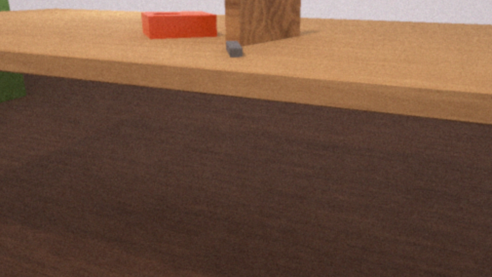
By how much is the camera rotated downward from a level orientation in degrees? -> roughly 21 deg
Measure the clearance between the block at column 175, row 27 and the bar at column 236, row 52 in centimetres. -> roughly 13.7 cm
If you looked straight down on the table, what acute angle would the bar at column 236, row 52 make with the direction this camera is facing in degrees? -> roughly 6 deg
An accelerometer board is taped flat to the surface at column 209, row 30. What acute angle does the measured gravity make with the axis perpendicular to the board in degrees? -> roughly 90 deg
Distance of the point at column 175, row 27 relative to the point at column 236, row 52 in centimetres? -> roughly 20.9 cm
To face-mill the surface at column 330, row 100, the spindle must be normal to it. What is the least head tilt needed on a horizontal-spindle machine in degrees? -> roughly 1 deg
